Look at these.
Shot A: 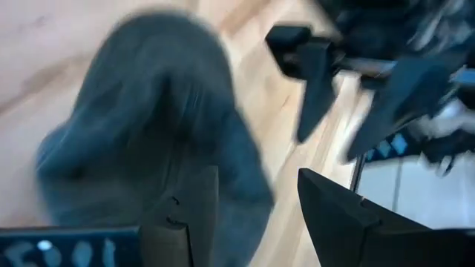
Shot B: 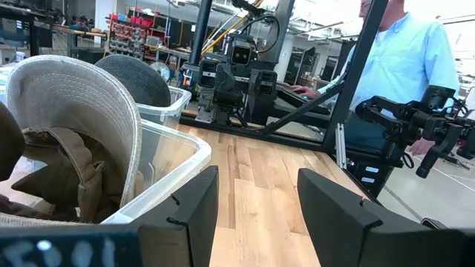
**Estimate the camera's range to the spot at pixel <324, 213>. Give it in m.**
The spot at pixel <324, 213> sits 0.082 metres from the camera.

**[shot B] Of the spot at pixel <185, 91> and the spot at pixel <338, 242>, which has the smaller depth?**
Of the spot at pixel <185, 91> and the spot at pixel <338, 242>, the shallower in depth is the spot at pixel <338, 242>.

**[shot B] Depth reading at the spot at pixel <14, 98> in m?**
Judging by eye, the spot at pixel <14, 98> is 0.199 metres from the camera.

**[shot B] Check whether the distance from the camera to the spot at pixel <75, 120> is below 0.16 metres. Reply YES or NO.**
NO

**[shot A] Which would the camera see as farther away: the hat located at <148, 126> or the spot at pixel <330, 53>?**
Between the hat located at <148, 126> and the spot at pixel <330, 53>, the more distant from the lens is the hat located at <148, 126>.

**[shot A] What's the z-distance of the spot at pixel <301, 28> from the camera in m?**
The photo places the spot at pixel <301, 28> at a depth of 0.209 metres.

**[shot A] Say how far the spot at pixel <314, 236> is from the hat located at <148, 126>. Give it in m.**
Taking depth into account, the spot at pixel <314, 236> and the hat located at <148, 126> are 0.210 metres apart.

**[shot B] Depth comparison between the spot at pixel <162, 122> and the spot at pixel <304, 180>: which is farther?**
Looking at the spot at pixel <162, 122> and the spot at pixel <304, 180>, the one further back is the spot at pixel <162, 122>.

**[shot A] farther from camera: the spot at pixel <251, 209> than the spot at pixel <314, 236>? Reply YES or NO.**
YES

